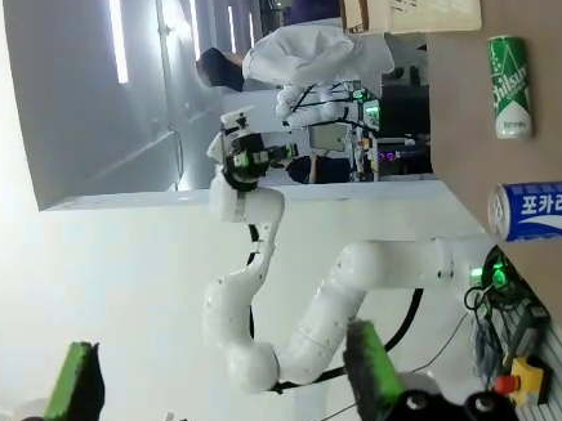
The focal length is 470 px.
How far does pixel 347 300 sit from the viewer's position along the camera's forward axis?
3.274 feet

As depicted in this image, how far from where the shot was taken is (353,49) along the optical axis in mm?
1889

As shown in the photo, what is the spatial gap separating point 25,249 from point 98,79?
1.270 metres

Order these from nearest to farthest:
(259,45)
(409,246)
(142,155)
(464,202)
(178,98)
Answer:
1. (464,202)
2. (409,246)
3. (259,45)
4. (142,155)
5. (178,98)

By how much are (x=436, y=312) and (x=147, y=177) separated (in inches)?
97.99

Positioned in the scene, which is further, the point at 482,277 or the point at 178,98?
the point at 178,98

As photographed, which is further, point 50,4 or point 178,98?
point 178,98

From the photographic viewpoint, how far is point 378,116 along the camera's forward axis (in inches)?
118.53

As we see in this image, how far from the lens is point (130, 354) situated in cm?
237.5

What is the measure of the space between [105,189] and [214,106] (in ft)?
8.778

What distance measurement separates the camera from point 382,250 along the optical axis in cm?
97.7

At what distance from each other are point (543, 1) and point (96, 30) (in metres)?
2.959

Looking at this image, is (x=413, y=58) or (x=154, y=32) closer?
(x=413, y=58)

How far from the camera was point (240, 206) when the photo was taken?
3.583 feet

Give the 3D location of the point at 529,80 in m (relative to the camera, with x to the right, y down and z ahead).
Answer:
(0.336, -0.171, 0.545)

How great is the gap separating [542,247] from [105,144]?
2855mm

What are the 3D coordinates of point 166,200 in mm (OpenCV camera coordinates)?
(-551, -50, 2196)

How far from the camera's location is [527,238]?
1.249ft

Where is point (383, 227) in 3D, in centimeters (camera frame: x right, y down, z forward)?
(45.6, 7.4, 202.7)

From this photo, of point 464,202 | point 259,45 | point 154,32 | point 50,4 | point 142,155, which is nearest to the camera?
point 464,202

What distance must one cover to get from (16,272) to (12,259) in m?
0.080

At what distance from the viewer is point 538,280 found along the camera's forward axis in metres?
0.555

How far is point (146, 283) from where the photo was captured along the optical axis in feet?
7.222
